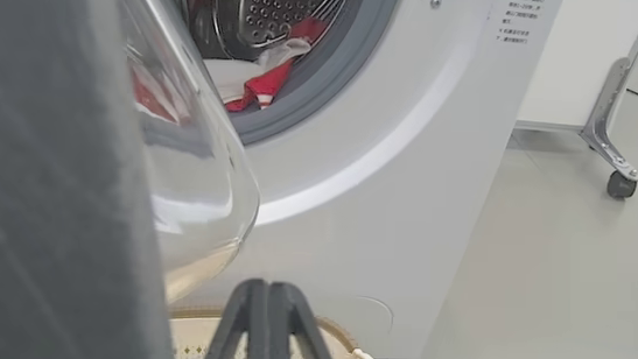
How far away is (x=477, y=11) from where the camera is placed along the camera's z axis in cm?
47.8

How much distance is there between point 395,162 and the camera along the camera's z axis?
1.744 feet

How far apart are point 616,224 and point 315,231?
0.830m

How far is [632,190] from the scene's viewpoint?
1.223 meters

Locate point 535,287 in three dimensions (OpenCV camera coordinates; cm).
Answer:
(35.1, 17.7, 93.5)

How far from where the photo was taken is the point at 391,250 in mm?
592

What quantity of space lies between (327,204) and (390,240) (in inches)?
3.36

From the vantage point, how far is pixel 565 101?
1.291m

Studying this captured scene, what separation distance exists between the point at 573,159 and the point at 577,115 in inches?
4.29

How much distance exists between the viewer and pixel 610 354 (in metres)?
0.828

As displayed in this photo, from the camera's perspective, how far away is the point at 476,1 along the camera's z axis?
0.476 metres

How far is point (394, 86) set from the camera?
1.670 ft

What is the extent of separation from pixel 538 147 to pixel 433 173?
37.29 inches

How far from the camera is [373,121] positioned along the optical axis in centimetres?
52.3

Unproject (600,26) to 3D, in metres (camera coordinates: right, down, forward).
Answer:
(0.553, -0.298, 1.194)

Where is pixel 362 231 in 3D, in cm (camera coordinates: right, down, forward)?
(4.3, 5.3, 57.0)
